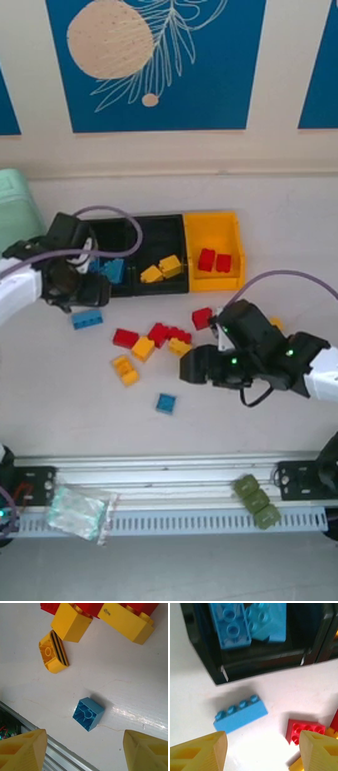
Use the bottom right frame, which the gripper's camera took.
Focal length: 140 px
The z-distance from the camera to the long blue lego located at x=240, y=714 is 16 centimetres.
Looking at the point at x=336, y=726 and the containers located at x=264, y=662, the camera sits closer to the containers located at x=264, y=662.
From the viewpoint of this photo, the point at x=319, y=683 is 20 centimetres away.
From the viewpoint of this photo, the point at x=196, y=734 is 19 centimetres away.
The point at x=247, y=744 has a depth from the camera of 20 centimetres.
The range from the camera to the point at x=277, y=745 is 20 centimetres.
